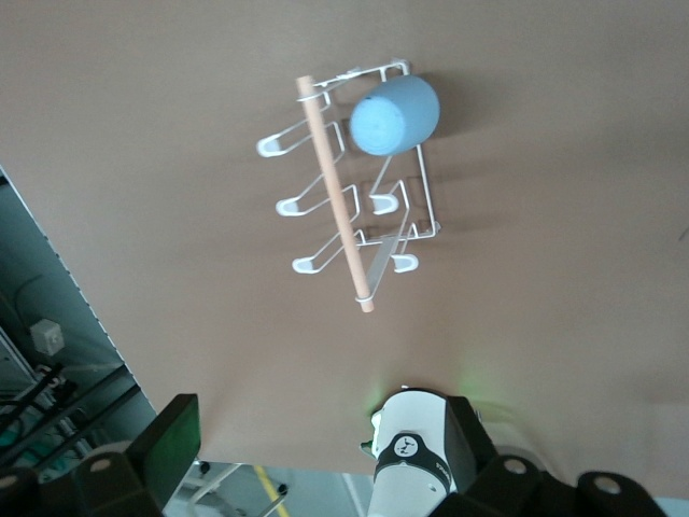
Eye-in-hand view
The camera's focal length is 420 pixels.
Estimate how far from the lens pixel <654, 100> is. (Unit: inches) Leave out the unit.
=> 17.7
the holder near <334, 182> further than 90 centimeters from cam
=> No
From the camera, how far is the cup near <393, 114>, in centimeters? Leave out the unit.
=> 37.0
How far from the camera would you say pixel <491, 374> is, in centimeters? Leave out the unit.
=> 68.2
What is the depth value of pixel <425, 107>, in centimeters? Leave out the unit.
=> 41.8
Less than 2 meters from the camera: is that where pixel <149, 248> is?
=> Yes
